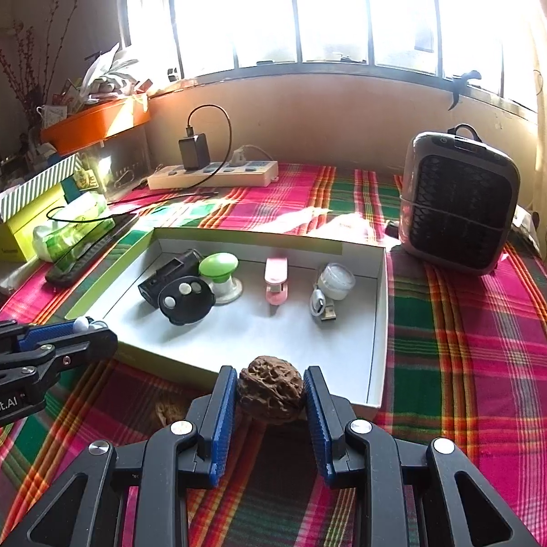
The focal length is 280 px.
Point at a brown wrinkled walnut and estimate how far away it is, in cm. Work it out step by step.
Location: (270, 387)
Endpoints: (261, 420), (281, 360)
Size in pixels = sqrt((281 - 261)**2 + (420 - 360)**2) = 63 px
Actual size ~ 2.6 cm
Distance from the camera = focal length * actual size / size in pixels = 280 * 2.6 / 63 = 11.6 cm
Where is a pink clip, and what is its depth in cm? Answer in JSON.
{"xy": [275, 273], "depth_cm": 22.1}
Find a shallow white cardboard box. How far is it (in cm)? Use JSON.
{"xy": [242, 330], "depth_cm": 21.4}
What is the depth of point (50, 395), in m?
0.178
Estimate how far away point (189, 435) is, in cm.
7.5
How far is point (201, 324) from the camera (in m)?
0.220
